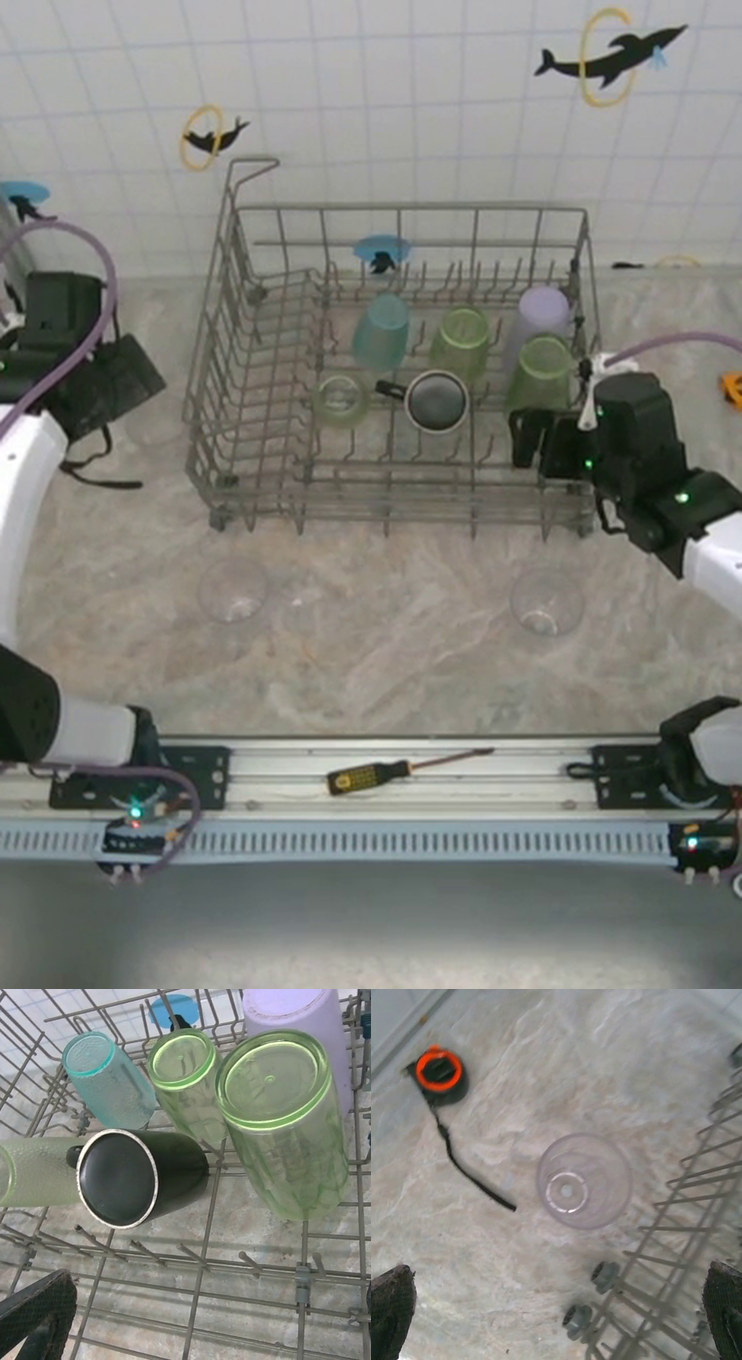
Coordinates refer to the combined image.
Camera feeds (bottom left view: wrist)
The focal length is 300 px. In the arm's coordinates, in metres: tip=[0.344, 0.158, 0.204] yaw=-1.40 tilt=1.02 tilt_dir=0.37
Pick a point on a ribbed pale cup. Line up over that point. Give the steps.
Ribbed pale cup: pixel (17, 1171)
Spot straight below the gripper: (294, 1328)
Error right in the image ≈ -0.203 m
Error up in the image ≈ 0.116 m
Image right, in the arm's axes = (cos(yaw), sin(yaw)) = (cos(-1.40), sin(-1.40)) = (0.170, -0.985)
Image up, in the arm's axes = (-sin(yaw), cos(yaw)) = (0.985, 0.170)
Move = error right × image right + error up × image up = -0.203 × (0.170, -0.985) + 0.116 × (0.985, 0.170) = (0.080, 0.220) m
Goal = tip + move = (0.344, 0.158) + (0.080, 0.220) = (0.424, 0.378) m
Distance to move = √(0.080² + 0.220²) = 0.234 m
Lined up before moving (within 0.02 m)? 0.234 ≥ 0.02, so no
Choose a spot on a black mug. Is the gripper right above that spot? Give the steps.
Black mug: pixel (138, 1178)
Spot straight below the gripper: (294, 1328)
Error right in the image ≈ -0.091 m
Error up in the image ≈ 0.097 m
Image right, in the arm's axes = (cos(yaw), sin(yaw)) = (cos(-1.40), sin(-1.40)) = (0.170, -0.985)
Image up, in the arm's axes = (-sin(yaw), cos(yaw)) = (0.985, 0.170)
Move = error right × image right + error up × image up = -0.091 × (0.170, -0.985) + 0.097 × (0.985, 0.170) = (0.080, 0.106) m
Goal = tip + move = (0.344, 0.158) + (0.080, 0.106) = (0.424, 0.264) m
Distance to move = √(0.080² + 0.106²) = 0.133 m
Lined up (within 0.02 m)? 0.133 ≥ 0.02, so no
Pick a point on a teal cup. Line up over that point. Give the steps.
Teal cup: pixel (108, 1078)
Spot straight below the gripper: (294, 1328)
Error right in the image ≈ -0.138 m
Error up in the image ≈ 0.216 m
Image right, in the arm's axes = (cos(yaw), sin(yaw)) = (cos(-1.40), sin(-1.40)) = (0.170, -0.985)
Image up, in the arm's axes = (-sin(yaw), cos(yaw)) = (0.985, 0.170)
Move = error right × image right + error up × image up = -0.138 × (0.170, -0.985) + 0.216 × (0.985, 0.170) = (0.189, 0.173) m
Goal = tip + move = (0.344, 0.158) + (0.189, 0.173) = (0.533, 0.331) m
Distance to move = √(0.189² + 0.173²) = 0.256 m
Lined up before moving (within 0.02 m)? 0.256 ≥ 0.02, so no
